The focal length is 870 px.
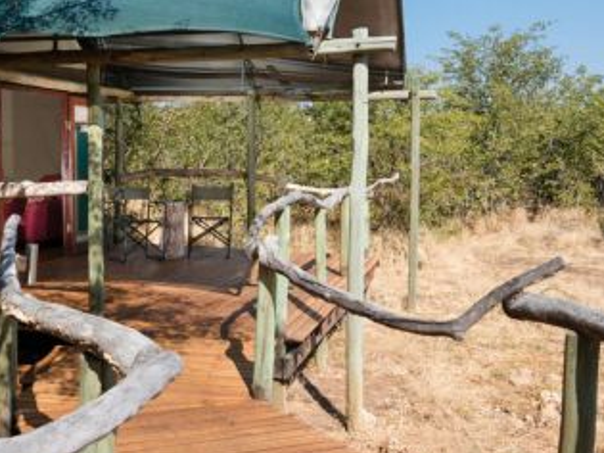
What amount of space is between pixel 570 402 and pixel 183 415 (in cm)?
230

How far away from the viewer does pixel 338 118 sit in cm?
1780

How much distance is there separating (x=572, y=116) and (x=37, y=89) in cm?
1282

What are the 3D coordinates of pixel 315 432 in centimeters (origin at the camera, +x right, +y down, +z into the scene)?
(4, 110, 483)

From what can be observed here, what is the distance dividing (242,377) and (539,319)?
2717 millimetres

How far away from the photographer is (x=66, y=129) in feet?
33.8

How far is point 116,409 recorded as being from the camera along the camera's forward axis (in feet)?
7.41

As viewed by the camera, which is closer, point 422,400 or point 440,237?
point 422,400

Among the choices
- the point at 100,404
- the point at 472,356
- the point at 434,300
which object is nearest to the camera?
the point at 100,404

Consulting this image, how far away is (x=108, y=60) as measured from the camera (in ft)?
18.1

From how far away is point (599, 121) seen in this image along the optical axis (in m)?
18.7

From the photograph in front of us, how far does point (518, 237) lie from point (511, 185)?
7.87ft

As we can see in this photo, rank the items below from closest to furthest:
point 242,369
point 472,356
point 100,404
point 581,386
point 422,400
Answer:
point 100,404 → point 581,386 → point 242,369 → point 422,400 → point 472,356

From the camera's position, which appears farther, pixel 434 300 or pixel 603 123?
pixel 603 123

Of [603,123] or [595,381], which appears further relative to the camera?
[603,123]

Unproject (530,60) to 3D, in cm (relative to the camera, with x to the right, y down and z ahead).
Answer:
(705, -539, 3001)

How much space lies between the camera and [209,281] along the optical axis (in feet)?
30.0

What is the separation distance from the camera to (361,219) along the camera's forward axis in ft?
20.3

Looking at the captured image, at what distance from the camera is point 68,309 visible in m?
3.05

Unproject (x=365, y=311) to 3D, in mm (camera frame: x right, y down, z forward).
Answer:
(276, 412, 4414)

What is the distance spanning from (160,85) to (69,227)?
7.06 feet

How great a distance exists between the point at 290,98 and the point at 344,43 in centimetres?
637

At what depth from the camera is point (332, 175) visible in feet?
55.0
